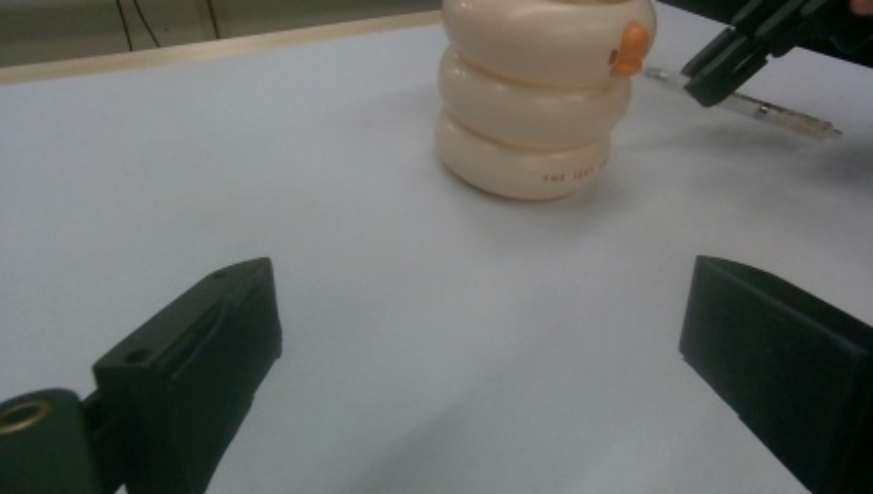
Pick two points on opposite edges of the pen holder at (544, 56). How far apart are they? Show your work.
Actual span ≈ 9.2 cm
Edge pixels: (443, 99), (629, 99)
Apparent span = 629 - 443 = 186 px
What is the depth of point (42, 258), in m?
0.195
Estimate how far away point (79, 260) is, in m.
0.196
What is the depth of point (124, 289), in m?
0.187
